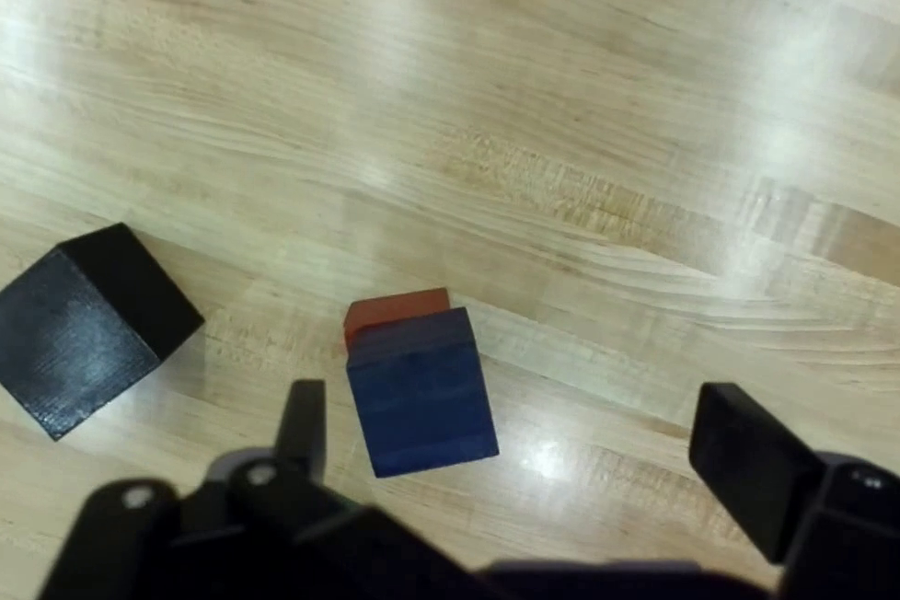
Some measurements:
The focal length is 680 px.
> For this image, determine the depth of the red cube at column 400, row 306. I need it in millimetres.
332 mm
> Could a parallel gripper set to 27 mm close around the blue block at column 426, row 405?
No
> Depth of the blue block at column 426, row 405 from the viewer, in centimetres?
25.8 cm
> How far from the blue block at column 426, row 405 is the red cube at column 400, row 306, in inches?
3.3 in
